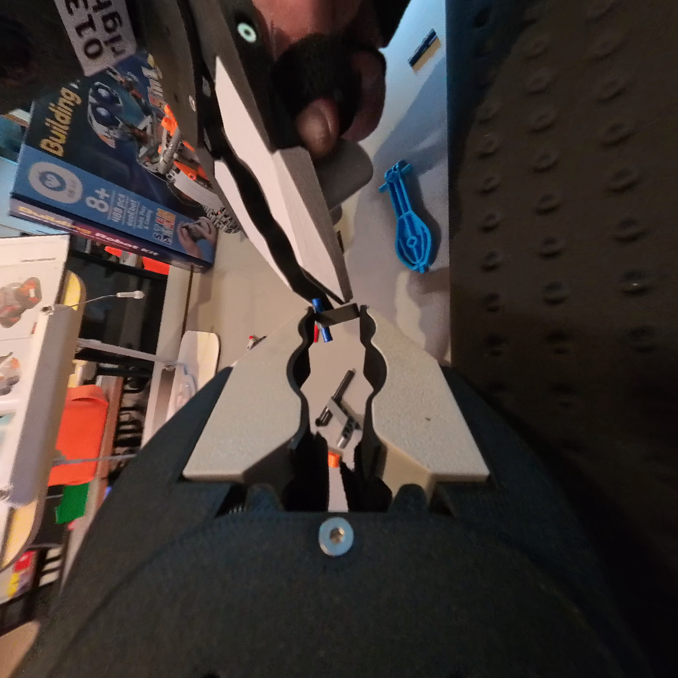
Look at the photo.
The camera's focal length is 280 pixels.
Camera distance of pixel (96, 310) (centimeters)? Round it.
It's roughly 126 centimeters from the lens.
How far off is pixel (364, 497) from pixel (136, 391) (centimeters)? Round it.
263 centimeters or so.
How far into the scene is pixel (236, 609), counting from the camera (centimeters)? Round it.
4 centimeters, roughly.
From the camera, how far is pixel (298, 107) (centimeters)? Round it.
Approximately 12 centimeters.
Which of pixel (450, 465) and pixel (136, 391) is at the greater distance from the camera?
The more distant is pixel (136, 391).
